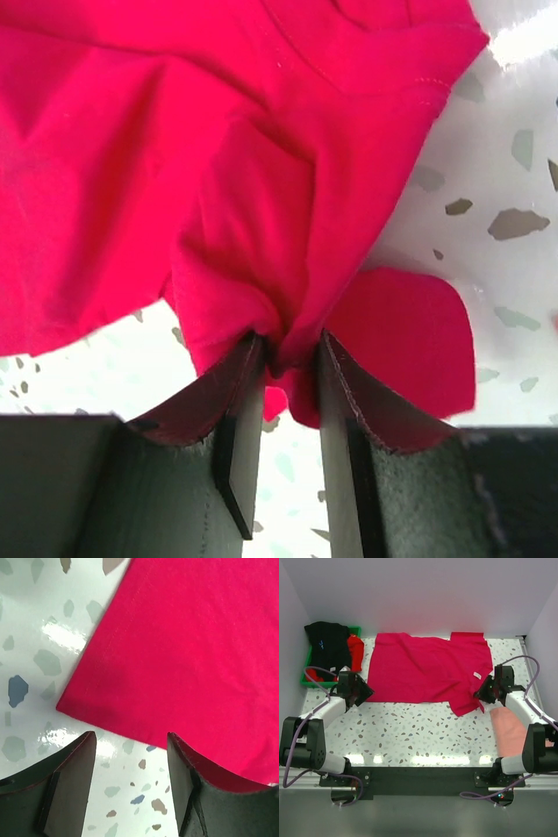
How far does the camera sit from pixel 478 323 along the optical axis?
0.192 metres

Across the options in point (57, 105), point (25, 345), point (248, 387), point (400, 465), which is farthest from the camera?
point (25, 345)

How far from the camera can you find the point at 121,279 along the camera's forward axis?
10.55 inches

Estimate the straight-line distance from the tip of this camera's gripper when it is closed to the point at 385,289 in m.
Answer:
0.060

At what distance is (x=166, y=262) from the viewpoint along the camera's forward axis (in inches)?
9.87

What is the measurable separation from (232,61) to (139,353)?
0.184m

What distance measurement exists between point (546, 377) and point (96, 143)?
0.762 ft

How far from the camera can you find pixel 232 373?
0.104 m

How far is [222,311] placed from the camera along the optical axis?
15.2 centimetres

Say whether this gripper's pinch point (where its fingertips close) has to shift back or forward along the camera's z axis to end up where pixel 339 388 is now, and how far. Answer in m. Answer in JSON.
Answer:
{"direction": "back", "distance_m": 0.055}

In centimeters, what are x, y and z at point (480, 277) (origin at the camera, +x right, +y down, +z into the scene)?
(8.3, -0.1, 18.5)

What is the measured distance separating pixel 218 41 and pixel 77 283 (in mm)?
158

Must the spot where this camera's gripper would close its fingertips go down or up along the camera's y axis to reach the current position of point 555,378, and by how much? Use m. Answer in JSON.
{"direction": "down", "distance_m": 0.021}

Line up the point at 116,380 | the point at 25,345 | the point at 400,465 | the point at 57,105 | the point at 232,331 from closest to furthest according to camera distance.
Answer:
the point at 400,465 < the point at 232,331 < the point at 57,105 < the point at 116,380 < the point at 25,345

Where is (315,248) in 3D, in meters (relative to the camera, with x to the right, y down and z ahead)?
(0.013, -0.011, 0.164)

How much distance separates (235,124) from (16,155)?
129 mm

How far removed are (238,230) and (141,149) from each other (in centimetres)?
10.0

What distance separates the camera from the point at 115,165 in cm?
23.6

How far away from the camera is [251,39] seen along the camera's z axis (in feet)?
0.624

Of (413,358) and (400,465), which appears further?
(413,358)

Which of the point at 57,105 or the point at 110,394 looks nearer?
the point at 57,105

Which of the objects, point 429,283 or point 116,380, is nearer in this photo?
point 429,283

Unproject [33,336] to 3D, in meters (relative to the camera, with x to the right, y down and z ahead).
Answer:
(-0.175, 0.041, 0.328)

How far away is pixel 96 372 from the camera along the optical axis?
12.64 inches

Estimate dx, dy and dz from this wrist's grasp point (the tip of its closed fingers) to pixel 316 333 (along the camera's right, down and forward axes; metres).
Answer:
(0.009, -0.003, 0.001)

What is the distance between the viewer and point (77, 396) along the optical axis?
0.341 m

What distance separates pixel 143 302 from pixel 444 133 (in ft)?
0.605
